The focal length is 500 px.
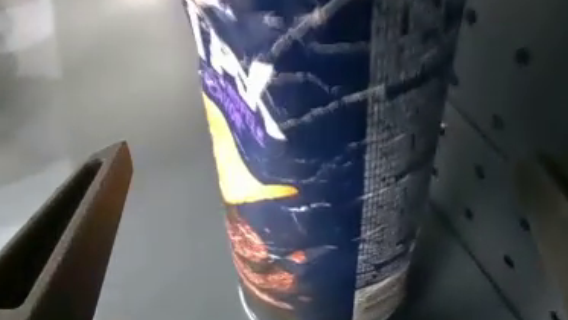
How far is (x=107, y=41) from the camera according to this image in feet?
1.105

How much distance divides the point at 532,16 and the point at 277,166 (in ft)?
0.268

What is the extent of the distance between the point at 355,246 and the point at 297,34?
6.6 centimetres

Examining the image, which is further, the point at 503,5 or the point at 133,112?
the point at 133,112

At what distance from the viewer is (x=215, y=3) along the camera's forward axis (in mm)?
82

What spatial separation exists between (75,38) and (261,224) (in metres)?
0.274

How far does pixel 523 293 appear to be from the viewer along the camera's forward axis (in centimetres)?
17.8

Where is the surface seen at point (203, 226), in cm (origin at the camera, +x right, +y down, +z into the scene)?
(-3.8, 3.1, 23.2)

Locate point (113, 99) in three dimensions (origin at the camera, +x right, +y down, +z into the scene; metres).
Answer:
(-0.101, -0.036, 0.297)

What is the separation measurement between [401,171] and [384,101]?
0.079 feet

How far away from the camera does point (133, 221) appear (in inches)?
9.35

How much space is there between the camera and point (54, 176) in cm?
26.1

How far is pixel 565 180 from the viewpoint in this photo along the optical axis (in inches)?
4.10

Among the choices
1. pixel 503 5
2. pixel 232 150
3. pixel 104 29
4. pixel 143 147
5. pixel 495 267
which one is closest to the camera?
pixel 232 150

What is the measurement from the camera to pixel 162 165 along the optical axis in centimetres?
25.9

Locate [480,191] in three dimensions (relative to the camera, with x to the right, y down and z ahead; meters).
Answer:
(0.072, 0.012, 0.182)

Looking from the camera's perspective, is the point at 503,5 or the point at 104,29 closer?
the point at 503,5

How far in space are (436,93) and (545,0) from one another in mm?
51

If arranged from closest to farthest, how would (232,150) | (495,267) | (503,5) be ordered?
(232,150), (503,5), (495,267)

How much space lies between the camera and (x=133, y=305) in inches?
8.26

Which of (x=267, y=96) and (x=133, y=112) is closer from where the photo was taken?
(x=267, y=96)

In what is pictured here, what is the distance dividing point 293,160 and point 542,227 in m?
0.057

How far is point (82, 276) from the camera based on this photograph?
0.309ft
